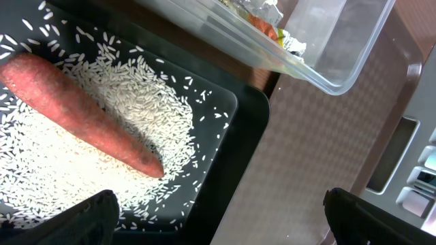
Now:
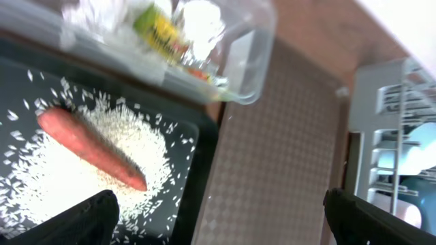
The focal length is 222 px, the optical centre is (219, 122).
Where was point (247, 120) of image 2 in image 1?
[298, 94]
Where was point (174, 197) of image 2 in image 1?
[195, 182]
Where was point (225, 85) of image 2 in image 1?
[301, 53]
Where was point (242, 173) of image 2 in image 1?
[276, 158]
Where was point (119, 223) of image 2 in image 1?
[126, 210]
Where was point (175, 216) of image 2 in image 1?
[193, 201]
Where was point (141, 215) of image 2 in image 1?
[153, 200]
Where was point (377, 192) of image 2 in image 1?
[412, 191]
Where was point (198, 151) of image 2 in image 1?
[232, 128]
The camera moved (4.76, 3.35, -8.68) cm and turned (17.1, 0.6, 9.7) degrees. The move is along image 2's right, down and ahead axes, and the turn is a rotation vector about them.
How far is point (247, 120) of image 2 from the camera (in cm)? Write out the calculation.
Same point in image 1: (298, 94)
Lens distortion: small
With the camera's turn undone = (298, 94) rotated by (-17.1, -0.6, -9.7) degrees = (295, 148)
Parallax in x = 295 - 247 = 48 px
Pixels from centre = 295 - 219 = 76 px
Depth = (focal length * move right - pixels from centre * move ahead) / parallax = (222 * 4.76 - 76 * (-8.68)) / 48 = (1056.72 - (-659.68)) / 48 = 1716.4 / 48 = 35.8 cm
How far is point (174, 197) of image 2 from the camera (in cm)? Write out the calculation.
Same point in image 1: (195, 182)
Lens distortion: small
With the camera's turn undone = (195, 182) rotated by (-17.1, -0.6, -9.7) degrees = (207, 266)
Parallax in y = 266 - 197 = 69 px
Pixels from centre = 266 - 122 = 144 px
Depth = (focal length * move down - pixels from centre * move ahead) / parallax = (222 * 3.35 - 144 * (-8.68)) / 69 = (743.7 - (-1249.92)) / 69 = 1993.62 / 69 = 28.9 cm
